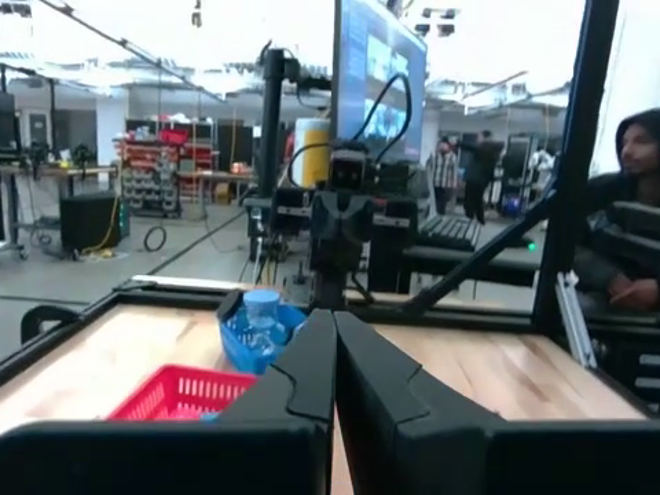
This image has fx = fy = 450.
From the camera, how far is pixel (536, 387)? About 23.0 in
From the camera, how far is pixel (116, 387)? About 19.1 in
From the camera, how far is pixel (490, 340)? About 28.3 in
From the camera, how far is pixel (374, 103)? About 43.7 in
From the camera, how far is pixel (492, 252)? About 28.8 in
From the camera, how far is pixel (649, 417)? About 21.4 in
